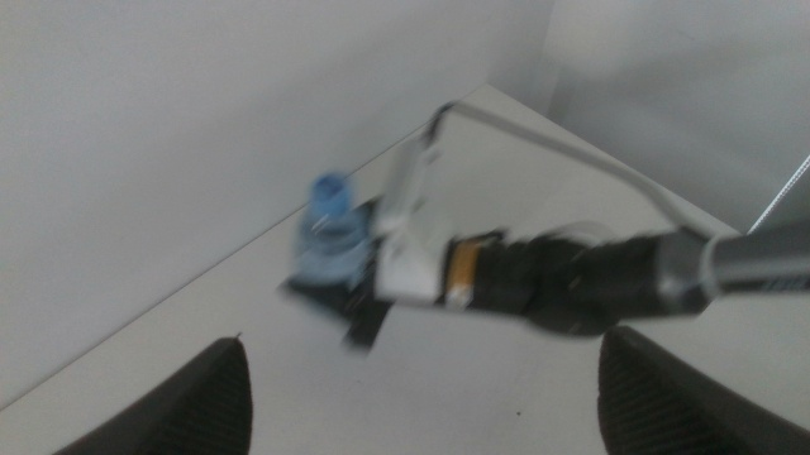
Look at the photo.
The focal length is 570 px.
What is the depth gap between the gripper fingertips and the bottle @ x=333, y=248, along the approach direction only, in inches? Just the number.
11.7
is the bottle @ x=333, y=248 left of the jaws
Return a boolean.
true
